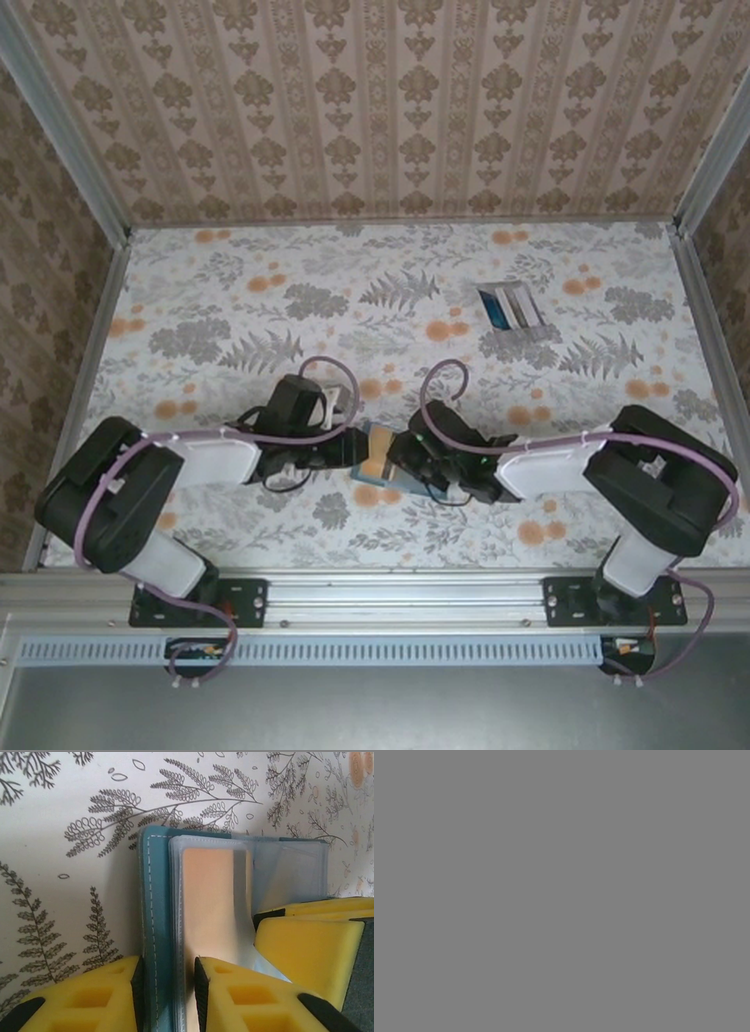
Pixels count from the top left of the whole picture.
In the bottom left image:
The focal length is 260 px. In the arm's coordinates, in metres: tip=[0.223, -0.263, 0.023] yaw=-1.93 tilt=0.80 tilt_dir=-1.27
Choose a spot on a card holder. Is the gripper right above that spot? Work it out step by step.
Card holder: pixel (154, 914)
Spot straight below the gripper: (171, 968)
Error right in the image ≈ -0.009 m
Error up in the image ≈ 0.021 m
Image right, in the arm's axes = (cos(yaw), sin(yaw)) = (cos(-1.93), sin(-1.93)) = (-0.352, -0.936)
Image up, in the arm's axes = (-sin(yaw), cos(yaw)) = (0.936, -0.352)
Move = error right * image right + error up * image up = -0.009 * (-0.352, -0.936) + 0.021 * (0.936, -0.352) = (0.023, 0.001) m
Target = tip + move = (0.223, -0.263) + (0.023, 0.001) = (0.246, -0.262) m
Distance to move = sqrt(0.023^2 + 0.001^2) = 0.023 m
Lined up (within 0.02 m)? 0.023 >= 0.02, so no
